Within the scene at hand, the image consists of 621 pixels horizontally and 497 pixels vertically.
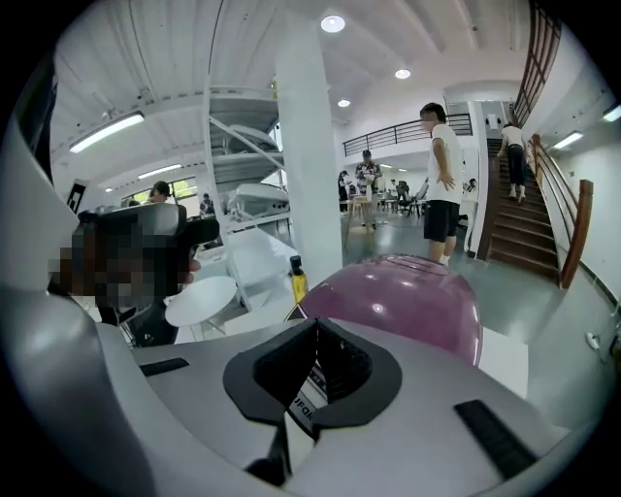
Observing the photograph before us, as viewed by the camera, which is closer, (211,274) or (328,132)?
(328,132)

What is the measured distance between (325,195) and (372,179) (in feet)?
4.109

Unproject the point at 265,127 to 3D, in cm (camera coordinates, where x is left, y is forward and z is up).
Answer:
(51.3, 114.6, 116.4)

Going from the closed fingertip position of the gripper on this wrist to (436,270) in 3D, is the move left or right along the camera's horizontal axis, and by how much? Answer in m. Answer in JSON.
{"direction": "right", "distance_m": 0.220}

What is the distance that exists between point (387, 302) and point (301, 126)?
904mm

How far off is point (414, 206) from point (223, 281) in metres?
5.396

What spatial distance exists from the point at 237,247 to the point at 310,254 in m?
1.202

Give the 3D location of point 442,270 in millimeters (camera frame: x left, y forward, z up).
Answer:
(-229, 220, -43)

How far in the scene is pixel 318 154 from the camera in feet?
2.480

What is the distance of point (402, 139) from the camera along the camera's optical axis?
4.640m

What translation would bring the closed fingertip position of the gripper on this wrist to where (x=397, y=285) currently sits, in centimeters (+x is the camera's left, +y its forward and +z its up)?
(-12.4, 9.2, -0.4)

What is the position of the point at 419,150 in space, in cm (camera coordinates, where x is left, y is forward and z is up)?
(-384.7, 429.1, 365.1)

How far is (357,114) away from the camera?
5.285m

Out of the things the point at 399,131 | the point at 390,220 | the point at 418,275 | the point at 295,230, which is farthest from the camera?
the point at 399,131

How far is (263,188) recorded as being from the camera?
91.8cm

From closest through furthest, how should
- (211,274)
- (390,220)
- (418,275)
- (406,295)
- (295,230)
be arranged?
(406,295), (418,275), (295,230), (211,274), (390,220)

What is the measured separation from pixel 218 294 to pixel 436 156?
185.2 centimetres

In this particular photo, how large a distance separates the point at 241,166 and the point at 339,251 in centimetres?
97.0

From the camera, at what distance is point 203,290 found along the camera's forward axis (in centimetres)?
80.6

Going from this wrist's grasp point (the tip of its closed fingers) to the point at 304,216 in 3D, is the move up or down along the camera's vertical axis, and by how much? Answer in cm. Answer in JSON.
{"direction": "up", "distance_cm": 22.9}

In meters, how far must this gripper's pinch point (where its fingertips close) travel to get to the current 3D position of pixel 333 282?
0.143

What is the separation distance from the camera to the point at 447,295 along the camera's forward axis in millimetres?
163

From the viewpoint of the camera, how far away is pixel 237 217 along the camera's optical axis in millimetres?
877

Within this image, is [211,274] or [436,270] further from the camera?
[211,274]

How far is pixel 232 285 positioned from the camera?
33.47 inches

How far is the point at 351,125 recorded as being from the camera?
5795mm

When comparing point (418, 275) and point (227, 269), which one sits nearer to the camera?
point (418, 275)
